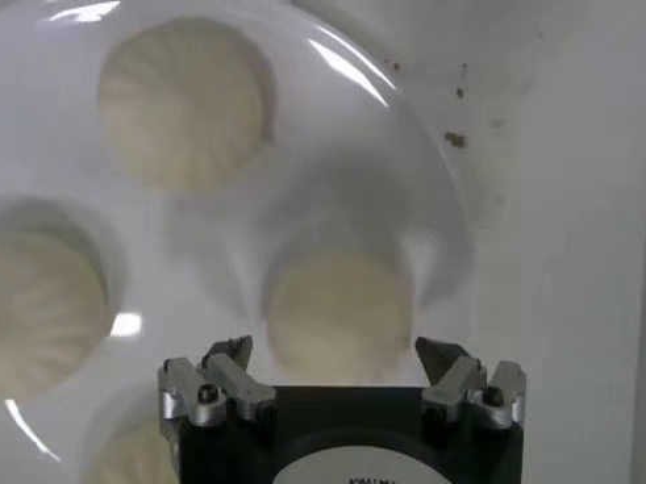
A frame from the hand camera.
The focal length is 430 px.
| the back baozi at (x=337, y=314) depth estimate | 249 mm. |
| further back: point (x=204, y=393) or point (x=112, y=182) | Point (x=112, y=182). |
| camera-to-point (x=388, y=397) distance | 161 mm. |
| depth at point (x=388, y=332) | 256 mm. |
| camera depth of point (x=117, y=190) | 225 mm. |
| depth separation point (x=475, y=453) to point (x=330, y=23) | 117 mm. |
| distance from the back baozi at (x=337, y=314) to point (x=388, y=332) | 33 mm. |
